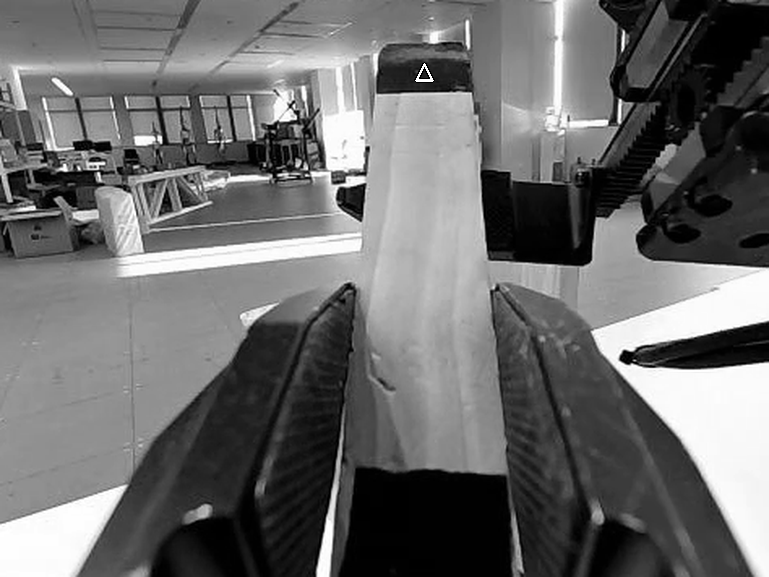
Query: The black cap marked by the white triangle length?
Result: I'd guess 24 millimetres.
